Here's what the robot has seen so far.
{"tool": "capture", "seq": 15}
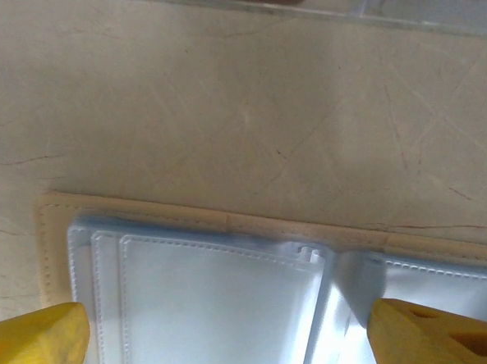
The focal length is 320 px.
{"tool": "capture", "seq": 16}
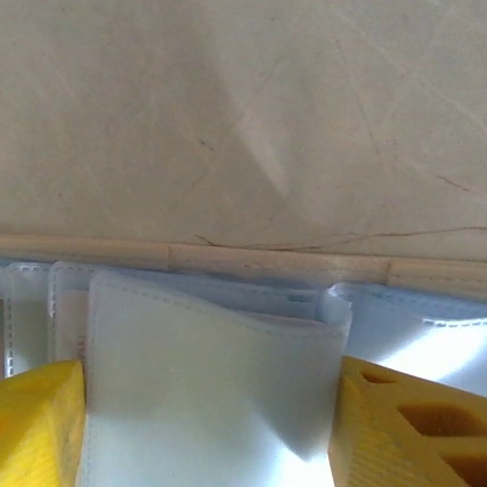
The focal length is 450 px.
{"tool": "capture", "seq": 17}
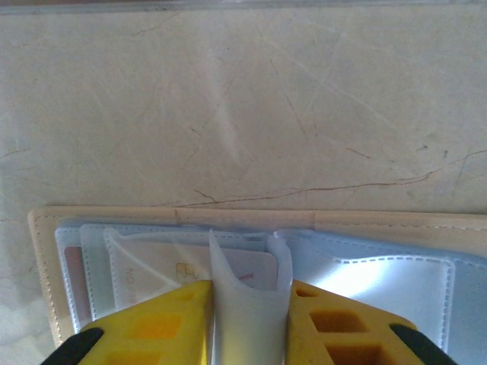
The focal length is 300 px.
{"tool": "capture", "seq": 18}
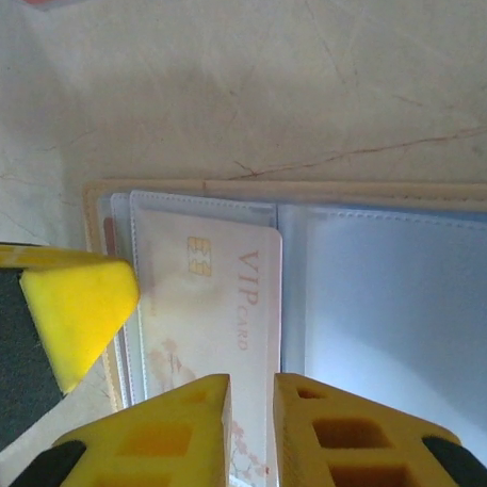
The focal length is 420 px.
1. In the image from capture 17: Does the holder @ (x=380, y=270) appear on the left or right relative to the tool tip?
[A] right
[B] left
[A] right
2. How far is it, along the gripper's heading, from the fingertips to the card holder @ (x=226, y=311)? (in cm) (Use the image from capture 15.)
0.8cm
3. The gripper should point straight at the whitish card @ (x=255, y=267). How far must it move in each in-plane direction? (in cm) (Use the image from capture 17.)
Right by 0.3cm, then up by 0.9cm
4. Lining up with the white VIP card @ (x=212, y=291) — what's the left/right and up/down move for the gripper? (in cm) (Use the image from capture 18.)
Left by 1.2cm, then up by 0.0cm
